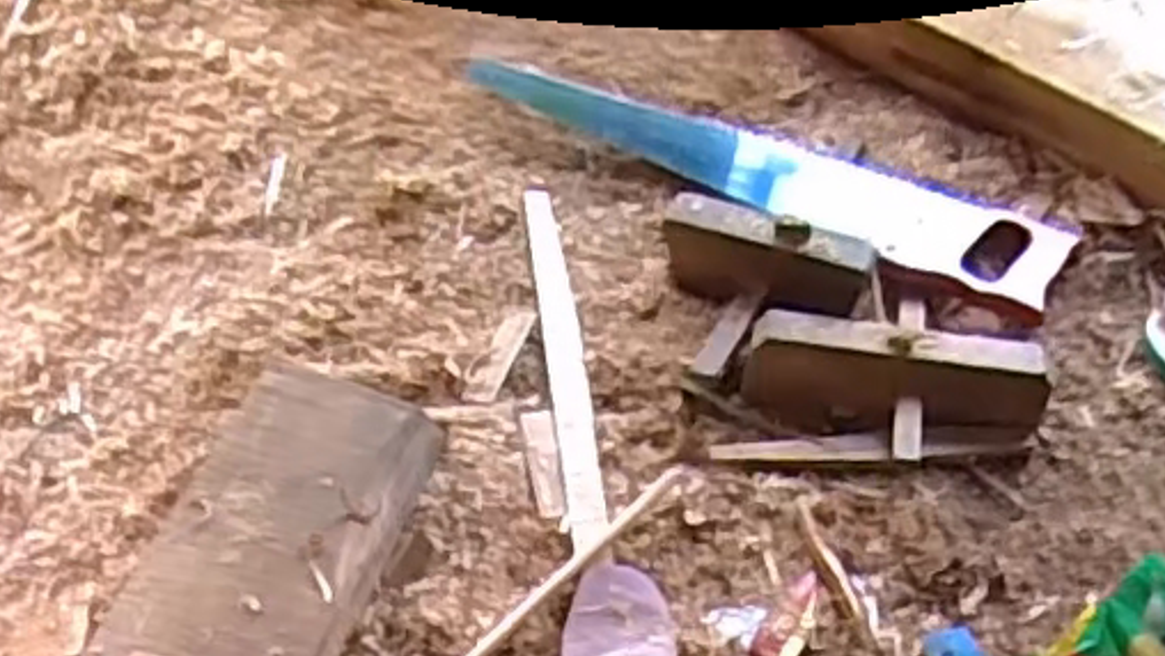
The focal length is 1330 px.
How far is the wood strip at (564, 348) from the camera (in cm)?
89.4
